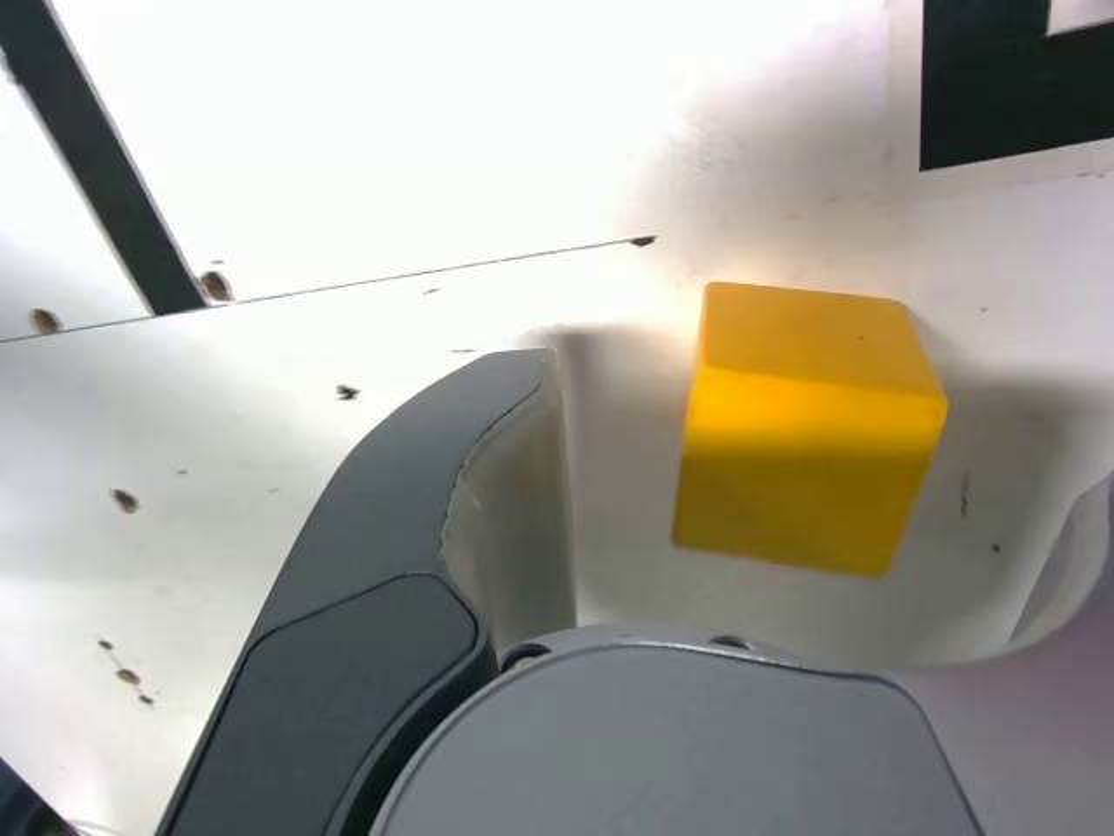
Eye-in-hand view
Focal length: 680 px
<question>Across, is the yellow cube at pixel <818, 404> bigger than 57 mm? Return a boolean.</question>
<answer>false</answer>
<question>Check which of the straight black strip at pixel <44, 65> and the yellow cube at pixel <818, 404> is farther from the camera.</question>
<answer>the straight black strip</answer>
